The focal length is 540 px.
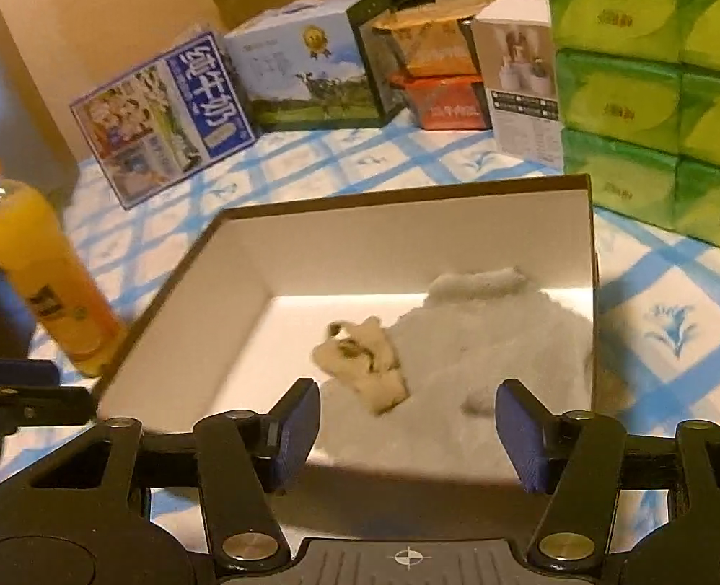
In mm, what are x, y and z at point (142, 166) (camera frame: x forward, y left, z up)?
(892, 392, 218)

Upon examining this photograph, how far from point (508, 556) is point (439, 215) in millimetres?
387

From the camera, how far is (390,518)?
0.889ft

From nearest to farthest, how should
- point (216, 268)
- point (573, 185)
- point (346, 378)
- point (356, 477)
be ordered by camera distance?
point (356, 477) < point (573, 185) < point (346, 378) < point (216, 268)

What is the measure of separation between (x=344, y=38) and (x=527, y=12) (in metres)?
0.320

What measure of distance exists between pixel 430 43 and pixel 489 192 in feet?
1.172

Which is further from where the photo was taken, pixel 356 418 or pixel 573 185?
pixel 356 418

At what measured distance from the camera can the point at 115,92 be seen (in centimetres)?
81.0

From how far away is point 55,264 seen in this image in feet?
1.696

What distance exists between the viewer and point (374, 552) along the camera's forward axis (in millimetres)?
64

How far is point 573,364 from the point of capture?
0.360 metres

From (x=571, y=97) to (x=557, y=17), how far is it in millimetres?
80

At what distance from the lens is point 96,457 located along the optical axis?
0.091 meters

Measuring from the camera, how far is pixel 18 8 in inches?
50.99

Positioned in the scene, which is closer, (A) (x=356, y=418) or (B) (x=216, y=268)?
(A) (x=356, y=418)

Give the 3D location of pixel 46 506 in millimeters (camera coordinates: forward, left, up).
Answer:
(67, 48, -33)

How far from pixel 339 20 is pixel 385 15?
0.069 metres

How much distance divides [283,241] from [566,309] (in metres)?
0.265

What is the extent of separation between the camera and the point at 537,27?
1.569 ft

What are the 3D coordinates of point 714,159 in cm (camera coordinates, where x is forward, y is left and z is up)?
(37.4, -29.8, 10.9)

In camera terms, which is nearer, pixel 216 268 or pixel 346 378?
pixel 346 378

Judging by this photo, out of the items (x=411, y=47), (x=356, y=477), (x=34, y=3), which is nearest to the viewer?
(x=356, y=477)

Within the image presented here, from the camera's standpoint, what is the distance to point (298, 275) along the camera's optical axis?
1.774 feet
